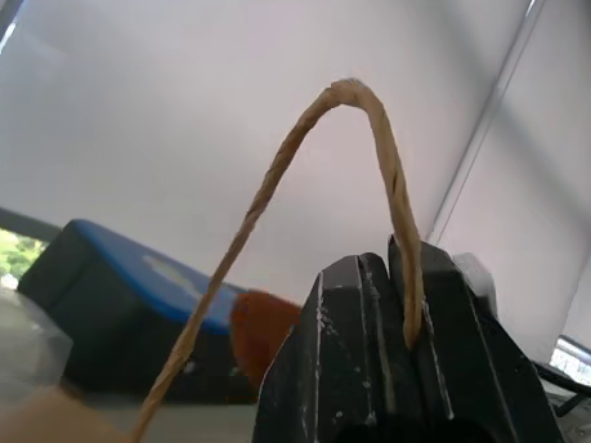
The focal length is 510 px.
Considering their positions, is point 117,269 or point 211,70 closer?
point 117,269

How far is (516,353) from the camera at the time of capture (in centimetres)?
6.2

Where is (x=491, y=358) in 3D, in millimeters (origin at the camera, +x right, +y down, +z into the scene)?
(24, 17, 61)

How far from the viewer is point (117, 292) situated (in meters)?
0.52

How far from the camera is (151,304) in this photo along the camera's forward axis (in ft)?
1.65

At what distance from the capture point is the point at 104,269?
1.768 feet

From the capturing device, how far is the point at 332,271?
3.13 inches

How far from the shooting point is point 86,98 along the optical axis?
0.82 m

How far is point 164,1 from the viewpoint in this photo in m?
0.85

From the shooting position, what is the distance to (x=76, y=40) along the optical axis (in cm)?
79.0

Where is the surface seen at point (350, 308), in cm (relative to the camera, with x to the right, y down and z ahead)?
(0.8, 1.2, 6.8)

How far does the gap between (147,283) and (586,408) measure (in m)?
0.41

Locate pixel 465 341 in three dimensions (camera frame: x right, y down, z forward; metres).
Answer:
(0.021, 0.015, 0.062)

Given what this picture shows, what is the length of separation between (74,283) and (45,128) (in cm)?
34.8

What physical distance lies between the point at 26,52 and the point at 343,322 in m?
0.83

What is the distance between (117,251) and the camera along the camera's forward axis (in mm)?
575

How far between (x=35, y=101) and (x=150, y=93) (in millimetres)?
176

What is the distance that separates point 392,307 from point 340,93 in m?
0.04

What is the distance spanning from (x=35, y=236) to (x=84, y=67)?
0.897ft

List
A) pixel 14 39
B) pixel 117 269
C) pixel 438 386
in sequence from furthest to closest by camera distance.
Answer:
1. pixel 14 39
2. pixel 117 269
3. pixel 438 386

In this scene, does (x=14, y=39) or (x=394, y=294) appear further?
(x=14, y=39)

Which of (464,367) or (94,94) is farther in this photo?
(94,94)

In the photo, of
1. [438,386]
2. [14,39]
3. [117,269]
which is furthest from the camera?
[14,39]
